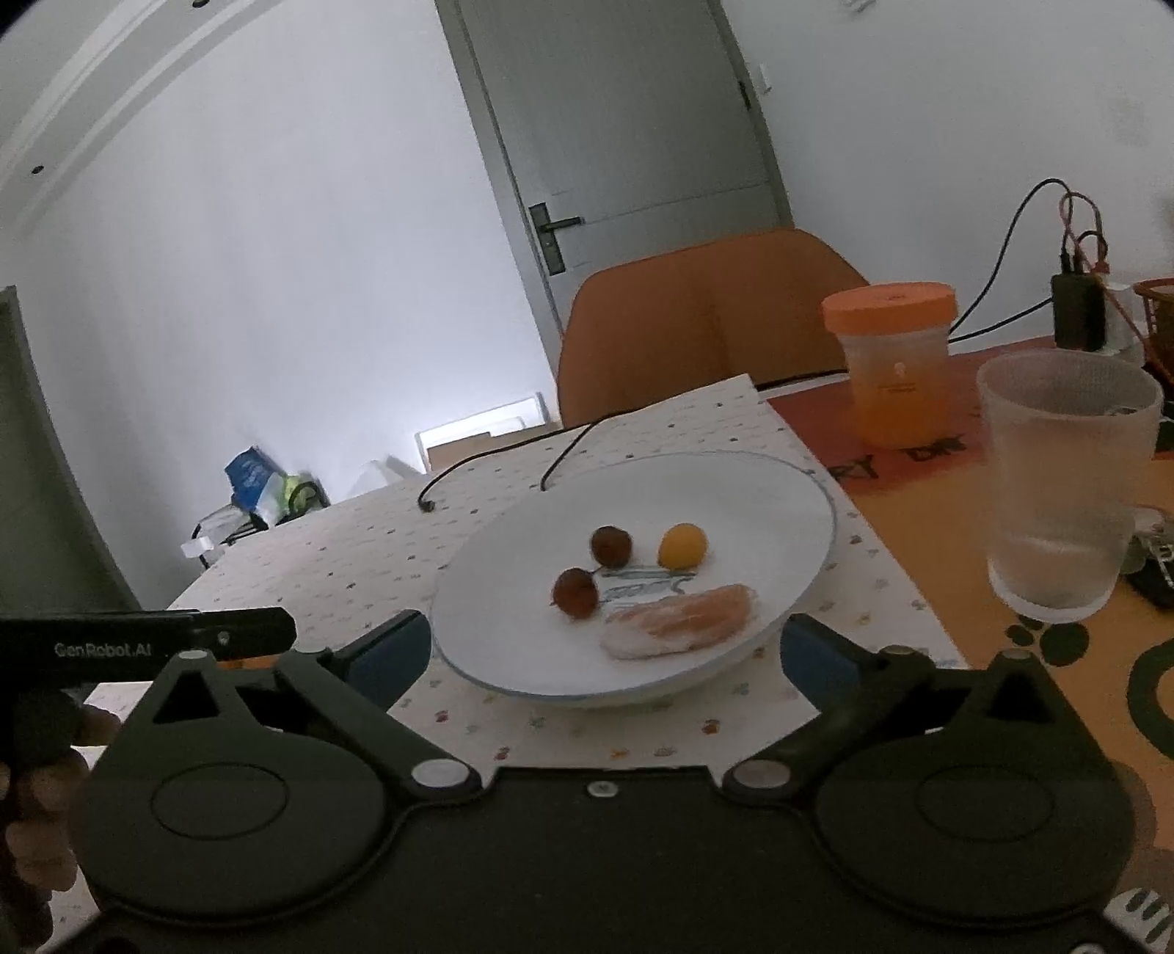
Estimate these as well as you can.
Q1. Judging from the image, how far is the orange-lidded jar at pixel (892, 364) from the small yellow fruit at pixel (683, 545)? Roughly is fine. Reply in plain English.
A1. It's about 19 cm.

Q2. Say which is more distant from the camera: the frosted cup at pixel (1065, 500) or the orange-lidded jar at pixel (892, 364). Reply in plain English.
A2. It would be the orange-lidded jar.

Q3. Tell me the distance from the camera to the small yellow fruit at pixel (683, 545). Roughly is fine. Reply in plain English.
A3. Approximately 28 cm.

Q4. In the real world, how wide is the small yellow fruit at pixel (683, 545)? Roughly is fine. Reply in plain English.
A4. 3 cm

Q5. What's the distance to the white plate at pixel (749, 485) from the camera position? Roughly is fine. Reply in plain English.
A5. It's 30 cm away.

